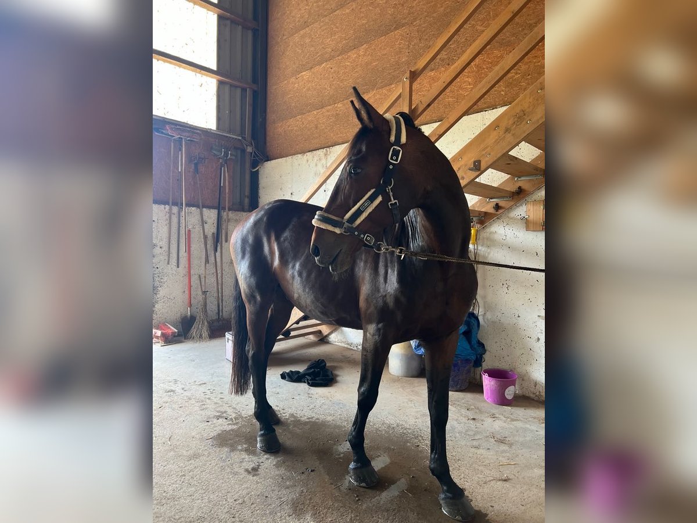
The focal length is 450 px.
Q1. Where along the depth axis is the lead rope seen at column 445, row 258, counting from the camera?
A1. It's 1.79 m away.

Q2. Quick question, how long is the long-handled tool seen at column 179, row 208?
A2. It comes to about 1.44 m.

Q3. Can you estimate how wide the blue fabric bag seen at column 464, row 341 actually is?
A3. Around 0.48 m across.

